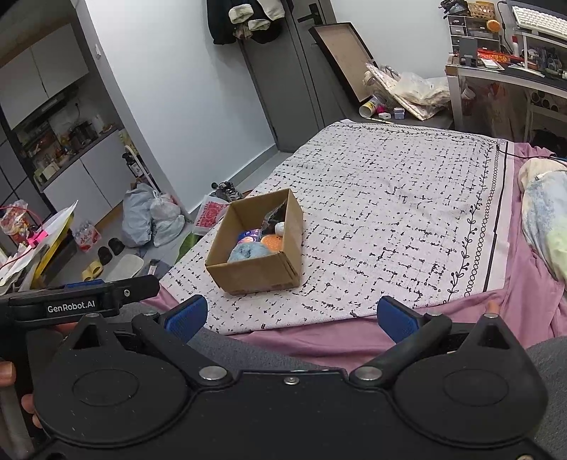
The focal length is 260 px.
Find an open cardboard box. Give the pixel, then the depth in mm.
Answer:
(255, 272), 450 mm

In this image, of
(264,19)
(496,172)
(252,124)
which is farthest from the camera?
(252,124)

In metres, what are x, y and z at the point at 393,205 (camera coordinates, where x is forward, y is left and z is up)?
(0.545, -0.224, 0.061)

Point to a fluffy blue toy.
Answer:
[247,252]

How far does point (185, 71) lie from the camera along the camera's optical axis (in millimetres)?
1283

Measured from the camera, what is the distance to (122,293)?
0.151 meters

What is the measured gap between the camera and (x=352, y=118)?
1036mm

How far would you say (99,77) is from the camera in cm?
179.7

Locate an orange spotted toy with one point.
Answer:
[272,241]

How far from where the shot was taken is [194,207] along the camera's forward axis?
1626 millimetres

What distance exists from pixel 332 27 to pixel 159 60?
0.968 m

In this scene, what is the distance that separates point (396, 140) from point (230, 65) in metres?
1.350

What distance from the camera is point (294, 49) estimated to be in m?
1.319

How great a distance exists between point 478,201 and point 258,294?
489 millimetres

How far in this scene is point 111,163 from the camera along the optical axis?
205.0cm

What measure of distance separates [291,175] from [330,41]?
703mm

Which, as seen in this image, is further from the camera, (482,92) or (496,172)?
(482,92)

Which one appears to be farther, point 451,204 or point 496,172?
point 496,172

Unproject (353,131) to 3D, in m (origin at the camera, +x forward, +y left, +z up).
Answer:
(0.877, -0.220, 0.362)

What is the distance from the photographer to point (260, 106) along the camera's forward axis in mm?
1808
